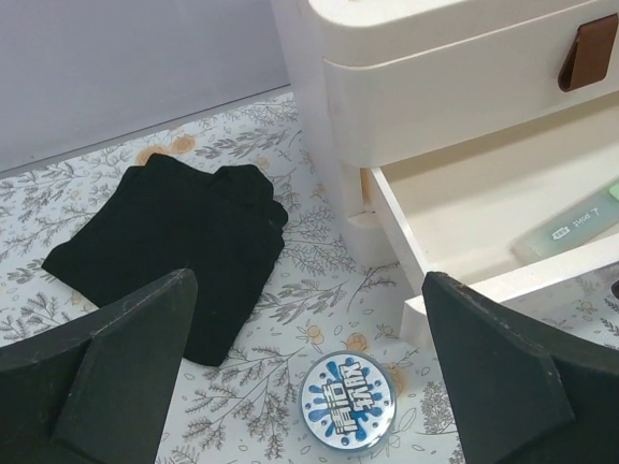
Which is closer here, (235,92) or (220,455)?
(220,455)

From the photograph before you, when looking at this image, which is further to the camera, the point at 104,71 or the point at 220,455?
the point at 104,71

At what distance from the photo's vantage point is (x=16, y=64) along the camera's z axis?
1.458 ft

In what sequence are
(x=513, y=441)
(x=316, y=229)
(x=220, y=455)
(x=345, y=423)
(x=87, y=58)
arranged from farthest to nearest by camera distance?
(x=87, y=58)
(x=316, y=229)
(x=220, y=455)
(x=345, y=423)
(x=513, y=441)

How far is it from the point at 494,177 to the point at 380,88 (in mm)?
156

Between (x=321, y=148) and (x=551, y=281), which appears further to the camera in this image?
(x=321, y=148)

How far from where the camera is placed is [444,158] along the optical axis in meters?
0.329

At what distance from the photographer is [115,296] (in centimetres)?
40.1

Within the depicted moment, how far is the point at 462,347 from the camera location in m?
0.113

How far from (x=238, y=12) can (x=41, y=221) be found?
0.323m

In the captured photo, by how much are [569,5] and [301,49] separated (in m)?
0.142

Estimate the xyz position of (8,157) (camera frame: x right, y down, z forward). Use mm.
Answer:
(-385, -95, 534)

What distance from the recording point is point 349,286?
0.384 m

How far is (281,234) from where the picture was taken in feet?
1.334

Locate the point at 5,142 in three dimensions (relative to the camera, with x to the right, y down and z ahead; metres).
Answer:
(-0.374, -0.111, 0.516)

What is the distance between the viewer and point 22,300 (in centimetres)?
43.0

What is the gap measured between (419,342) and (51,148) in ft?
1.718

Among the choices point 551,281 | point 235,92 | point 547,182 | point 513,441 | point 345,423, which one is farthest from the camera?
point 235,92

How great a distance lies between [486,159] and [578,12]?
13.8 cm

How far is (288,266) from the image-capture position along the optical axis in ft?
1.322

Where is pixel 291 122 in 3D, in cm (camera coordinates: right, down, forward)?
(-2.0, -12.7, 49.1)

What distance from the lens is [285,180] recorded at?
453mm

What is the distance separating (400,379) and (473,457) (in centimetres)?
24.4
